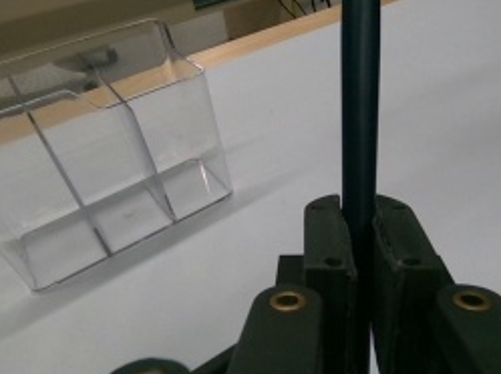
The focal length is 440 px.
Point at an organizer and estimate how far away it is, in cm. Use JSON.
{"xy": [63, 137], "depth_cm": 20.2}
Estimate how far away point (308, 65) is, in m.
0.423
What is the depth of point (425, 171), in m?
0.288
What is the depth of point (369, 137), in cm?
8.2
